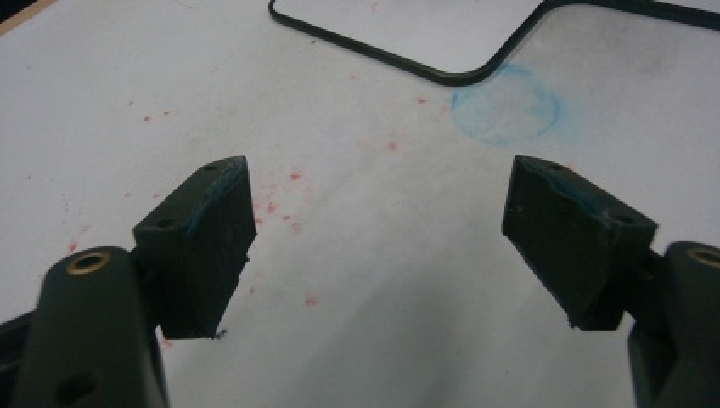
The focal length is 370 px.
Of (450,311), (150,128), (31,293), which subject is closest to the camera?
(450,311)

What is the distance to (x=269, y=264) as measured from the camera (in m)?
0.146

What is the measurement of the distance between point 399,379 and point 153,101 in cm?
20.9

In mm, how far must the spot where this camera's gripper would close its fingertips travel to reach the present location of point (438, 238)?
42

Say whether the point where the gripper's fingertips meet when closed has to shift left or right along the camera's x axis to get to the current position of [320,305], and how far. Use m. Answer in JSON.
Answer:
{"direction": "left", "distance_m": 0.019}

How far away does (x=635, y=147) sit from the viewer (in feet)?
0.458

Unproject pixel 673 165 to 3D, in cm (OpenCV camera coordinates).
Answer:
(11.4, -1.4, 13.3)

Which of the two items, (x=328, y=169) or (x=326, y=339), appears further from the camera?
(x=328, y=169)

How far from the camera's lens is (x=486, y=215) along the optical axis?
0.453 feet

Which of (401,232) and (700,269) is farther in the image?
(401,232)

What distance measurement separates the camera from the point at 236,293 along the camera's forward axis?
0.469 feet

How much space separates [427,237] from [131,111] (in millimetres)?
194

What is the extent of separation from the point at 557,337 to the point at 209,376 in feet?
0.381

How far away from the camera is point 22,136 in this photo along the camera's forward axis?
230 millimetres

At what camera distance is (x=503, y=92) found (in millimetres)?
167

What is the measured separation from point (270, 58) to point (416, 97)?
97 mm

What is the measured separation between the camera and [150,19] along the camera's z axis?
277mm

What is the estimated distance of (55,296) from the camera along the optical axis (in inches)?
2.53

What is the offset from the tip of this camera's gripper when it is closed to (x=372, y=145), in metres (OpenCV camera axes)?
(0.001, -0.022, 0.059)

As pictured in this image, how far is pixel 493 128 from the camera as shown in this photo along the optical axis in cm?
15.8

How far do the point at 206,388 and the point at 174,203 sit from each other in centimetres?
7.8

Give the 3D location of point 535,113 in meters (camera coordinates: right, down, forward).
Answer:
(0.075, -0.039, 0.157)

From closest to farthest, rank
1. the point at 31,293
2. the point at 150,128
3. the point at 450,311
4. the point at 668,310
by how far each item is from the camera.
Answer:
1. the point at 668,310
2. the point at 450,311
3. the point at 31,293
4. the point at 150,128

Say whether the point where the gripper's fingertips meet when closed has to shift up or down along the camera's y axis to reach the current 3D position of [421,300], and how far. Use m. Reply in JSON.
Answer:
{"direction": "down", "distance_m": 0.038}

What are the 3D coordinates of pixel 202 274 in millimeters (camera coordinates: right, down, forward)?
(-34, 15, 80)

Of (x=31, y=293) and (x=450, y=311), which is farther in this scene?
(x=31, y=293)

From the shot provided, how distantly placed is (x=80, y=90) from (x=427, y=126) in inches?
9.22
